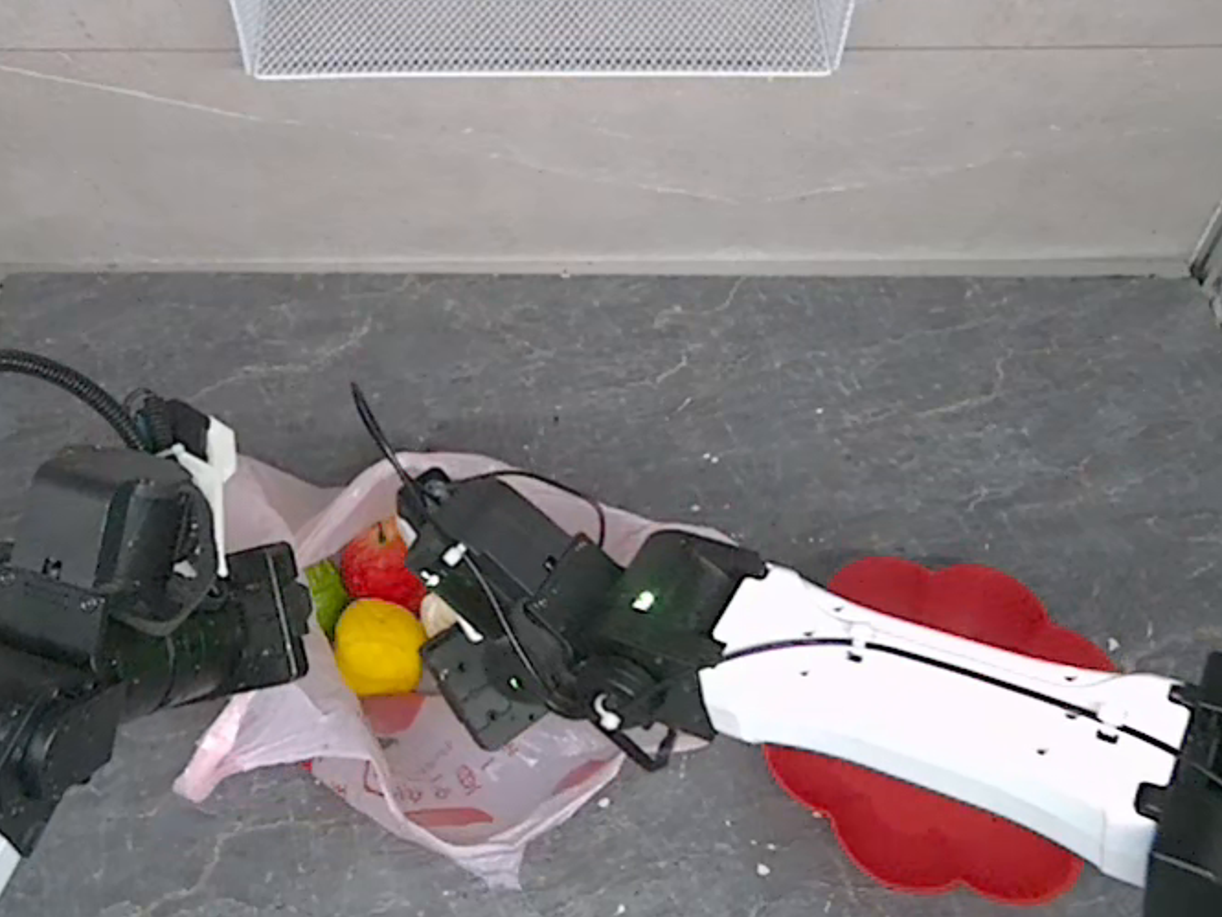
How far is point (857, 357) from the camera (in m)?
1.17
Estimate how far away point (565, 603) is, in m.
0.62
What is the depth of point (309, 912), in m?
0.87
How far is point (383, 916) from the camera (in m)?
0.87
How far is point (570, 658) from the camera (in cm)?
61.2
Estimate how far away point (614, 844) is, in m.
0.90
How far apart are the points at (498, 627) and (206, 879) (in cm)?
37.7
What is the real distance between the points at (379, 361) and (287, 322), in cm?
9.7
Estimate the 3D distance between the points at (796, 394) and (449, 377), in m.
0.30
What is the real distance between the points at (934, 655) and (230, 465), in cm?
35.8
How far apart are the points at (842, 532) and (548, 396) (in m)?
0.27
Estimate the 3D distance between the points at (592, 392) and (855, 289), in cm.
27.3
